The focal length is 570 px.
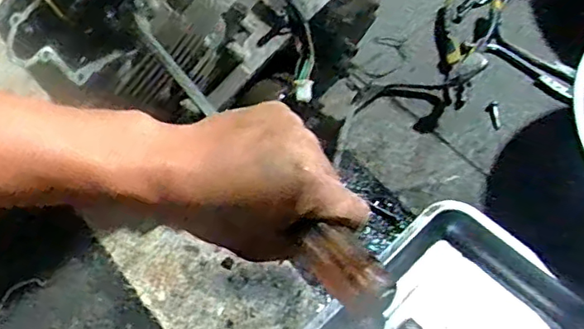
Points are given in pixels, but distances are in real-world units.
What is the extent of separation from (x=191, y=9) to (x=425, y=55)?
1.449 feet

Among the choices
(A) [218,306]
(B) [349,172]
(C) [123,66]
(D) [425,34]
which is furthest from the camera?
(D) [425,34]

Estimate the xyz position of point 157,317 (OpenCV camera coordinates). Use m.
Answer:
(-0.144, 0.164, 0.614)

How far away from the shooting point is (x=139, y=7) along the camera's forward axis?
446mm

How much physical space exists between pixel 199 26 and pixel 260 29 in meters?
0.104

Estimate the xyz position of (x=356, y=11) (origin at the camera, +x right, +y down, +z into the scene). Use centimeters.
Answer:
(7.2, -17.3, 64.8)

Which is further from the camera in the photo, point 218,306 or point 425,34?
point 425,34

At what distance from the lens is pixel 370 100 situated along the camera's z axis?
793 millimetres

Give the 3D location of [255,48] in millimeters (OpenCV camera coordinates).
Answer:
(-37, -118, 581)

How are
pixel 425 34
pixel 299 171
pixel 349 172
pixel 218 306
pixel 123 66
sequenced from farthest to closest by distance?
1. pixel 425 34
2. pixel 349 172
3. pixel 218 306
4. pixel 123 66
5. pixel 299 171

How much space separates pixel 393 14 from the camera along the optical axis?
0.868 meters

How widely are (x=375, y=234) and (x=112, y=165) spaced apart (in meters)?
0.440

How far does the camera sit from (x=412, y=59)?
0.820m

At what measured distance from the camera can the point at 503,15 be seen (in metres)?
0.880

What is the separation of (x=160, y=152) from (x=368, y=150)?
0.470 metres

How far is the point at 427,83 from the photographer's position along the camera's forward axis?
0.791 m

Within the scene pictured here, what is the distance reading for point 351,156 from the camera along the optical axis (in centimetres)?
73.9

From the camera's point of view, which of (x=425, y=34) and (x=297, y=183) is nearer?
(x=297, y=183)

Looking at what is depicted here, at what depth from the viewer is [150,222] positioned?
67.4cm

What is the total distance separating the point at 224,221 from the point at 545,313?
14.75 inches

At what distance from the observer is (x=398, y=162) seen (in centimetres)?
73.5

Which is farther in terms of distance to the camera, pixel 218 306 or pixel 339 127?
pixel 339 127

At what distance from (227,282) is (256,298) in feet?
0.124
